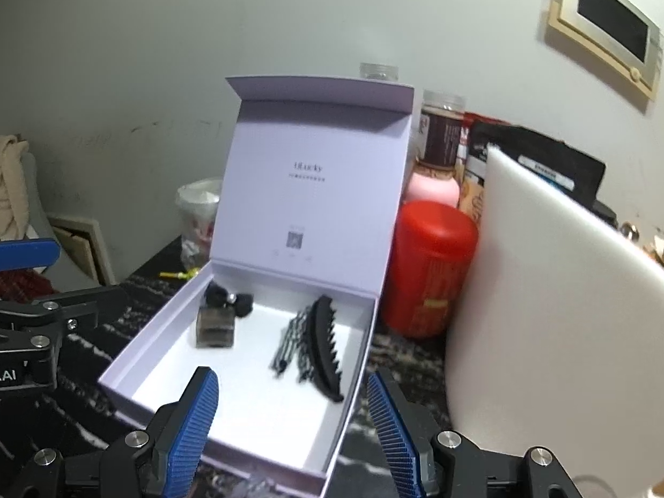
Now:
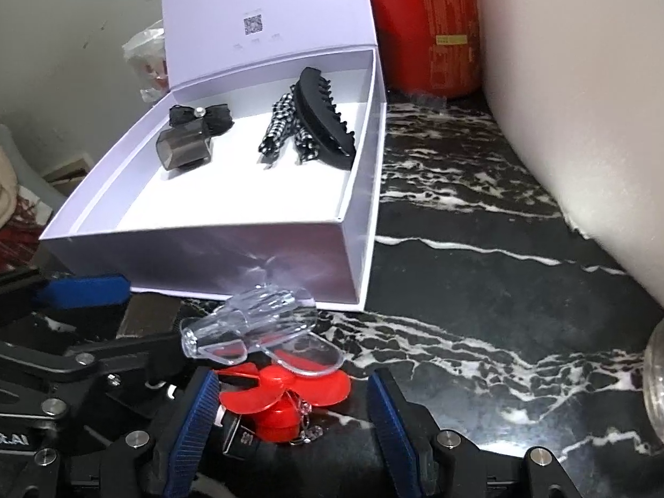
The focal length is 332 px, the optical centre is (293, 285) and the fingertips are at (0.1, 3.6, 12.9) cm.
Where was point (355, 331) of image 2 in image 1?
out of view
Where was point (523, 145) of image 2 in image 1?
[453, 400]
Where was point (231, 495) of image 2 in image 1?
out of view
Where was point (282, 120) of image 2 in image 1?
[295, 342]
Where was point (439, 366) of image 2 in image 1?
out of view
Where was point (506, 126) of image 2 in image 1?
[449, 378]
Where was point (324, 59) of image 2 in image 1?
[338, 293]
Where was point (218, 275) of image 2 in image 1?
[228, 459]
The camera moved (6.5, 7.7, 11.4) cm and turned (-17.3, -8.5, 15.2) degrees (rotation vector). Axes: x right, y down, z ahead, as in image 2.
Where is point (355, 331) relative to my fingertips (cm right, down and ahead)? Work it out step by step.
Same point in image 1: out of view, so can't triangulate
Depth by eye ~ 15.2 cm
Right of the camera = (x - centre x) * depth / focal length = (355 - 293) * 15.2 / 332 = 2.8 cm
Down from the camera = (y - centre y) * depth / focal length = (331 - 285) * 15.2 / 332 = 2.1 cm
From the fingertips = (right, down, depth) - fingertips = (2.8, 2.1, 15.2) - (0.1, 3.6, 12.9) = (2.7, -1.5, 2.3) cm
Between the fingers? no
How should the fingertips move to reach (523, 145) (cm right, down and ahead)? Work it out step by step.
Same point in image 1: (453, 400)
Lens distortion: too large to triangulate
Depth by eye ~ 17.7 cm
Right of the camera ~ 16.3 cm
Down from the camera ~ -9.9 cm
From the fingertips = (right, down, depth) - fingertips = (16.3, -9.9, 17.7) - (0.1, 3.6, 12.9) = (16.2, -13.5, 4.8) cm
Between the fingers? no
